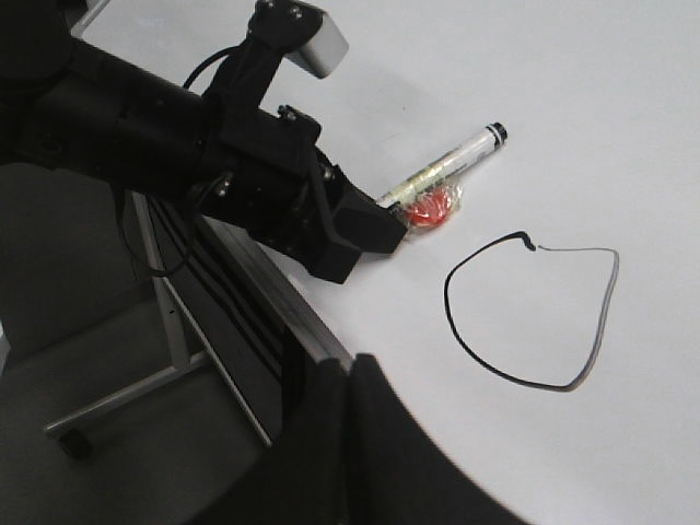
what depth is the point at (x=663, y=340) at 26.6 centimeters
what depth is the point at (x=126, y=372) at 119.2 centimeters
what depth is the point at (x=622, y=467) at 25.7 centimeters
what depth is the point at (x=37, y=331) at 120.8 centimeters
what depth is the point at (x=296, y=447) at 7.8 centimeters
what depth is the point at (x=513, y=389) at 28.9 centimeters
